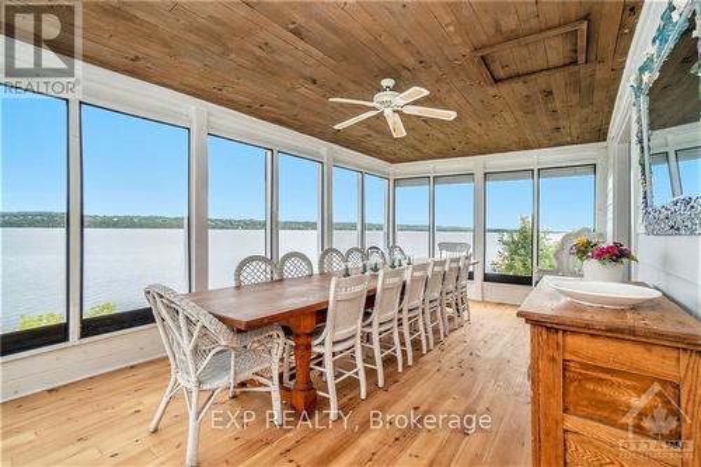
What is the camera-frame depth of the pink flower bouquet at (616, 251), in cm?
163.8
